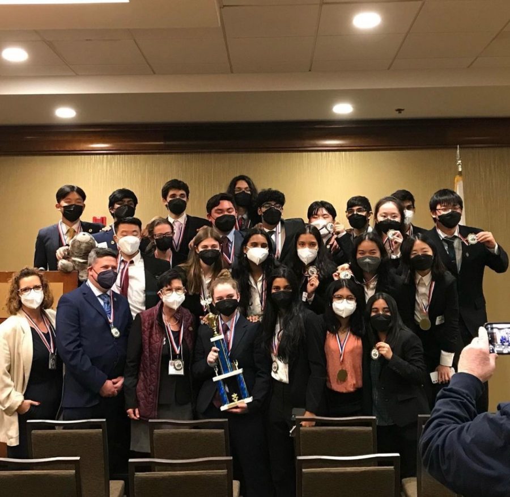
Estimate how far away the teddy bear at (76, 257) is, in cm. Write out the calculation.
Endpoints: (80, 232), (80, 283)
Actual size ≈ 35.9 cm
Size in the image = 283 - 232 = 51 px
Focal length ≈ 620 px
Depth = focal length · actual size / size in the image = 620 · 35.9 / 51 = 436.4 cm
